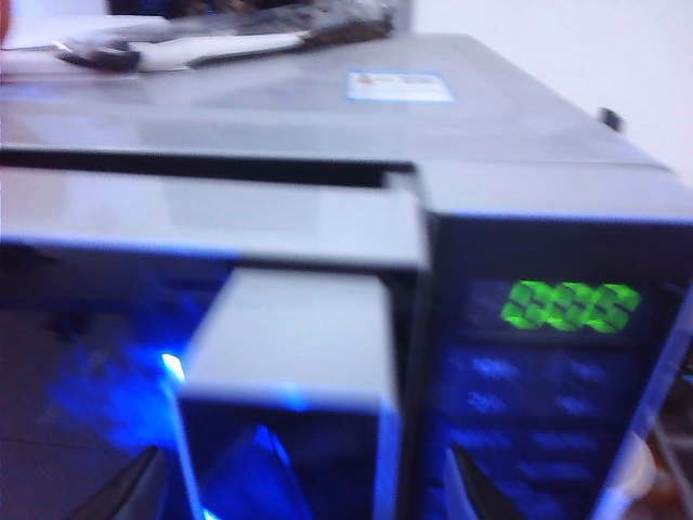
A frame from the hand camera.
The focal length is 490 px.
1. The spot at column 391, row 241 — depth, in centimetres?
11.7 centimetres.
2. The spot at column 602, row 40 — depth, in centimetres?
50.5 centimetres.
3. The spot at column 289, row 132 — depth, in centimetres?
16.2 centimetres.
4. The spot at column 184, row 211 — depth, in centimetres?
12.3 centimetres.
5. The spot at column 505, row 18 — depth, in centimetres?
49.7 centimetres.
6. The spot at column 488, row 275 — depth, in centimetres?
13.2 centimetres.
